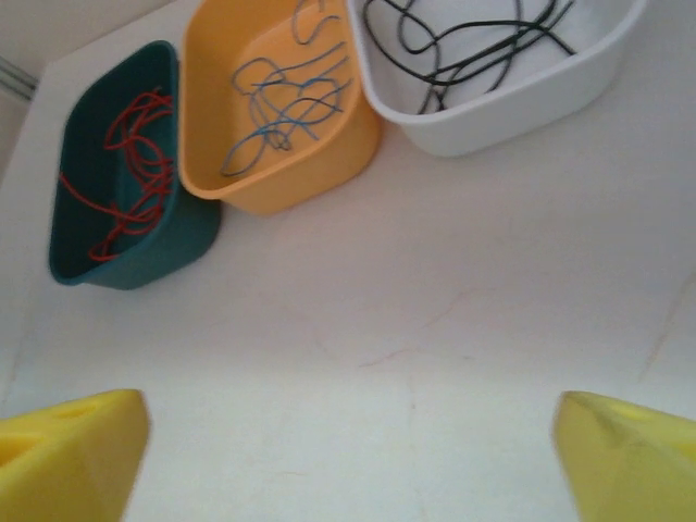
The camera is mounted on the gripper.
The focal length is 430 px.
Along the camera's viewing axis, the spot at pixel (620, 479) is 3 inches out.
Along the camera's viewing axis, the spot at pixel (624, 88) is 11 inches out.
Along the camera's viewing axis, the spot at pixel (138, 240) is 17 inches out.
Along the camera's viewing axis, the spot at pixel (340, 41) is 15 inches out.
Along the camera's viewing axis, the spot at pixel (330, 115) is 15 inches out.
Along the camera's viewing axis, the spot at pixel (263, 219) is 15 inches out.
